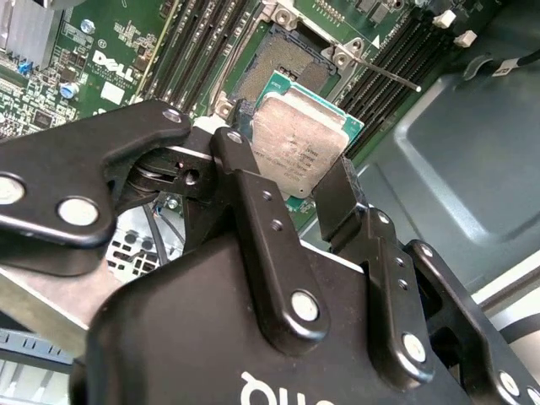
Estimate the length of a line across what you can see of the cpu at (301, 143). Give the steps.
Physical size ≈ 4.4 cm
Endpoints: (253, 114), (333, 163)
Size in the image = √((333 − 253)² + (163 − 114)²) = 94 px
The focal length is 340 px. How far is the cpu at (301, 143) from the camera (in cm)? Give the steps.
Distance from the camera = focal length × physical size / size in the image = 340 × 4.4 / 94 = 15.9 cm
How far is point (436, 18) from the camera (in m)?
0.201
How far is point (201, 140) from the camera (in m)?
0.116
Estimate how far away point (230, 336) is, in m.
0.061
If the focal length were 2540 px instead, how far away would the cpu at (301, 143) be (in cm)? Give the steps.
Distance from the camera = focal length × physical size / size in the image = 2540 × 4.4 / 94 = 118.9 cm
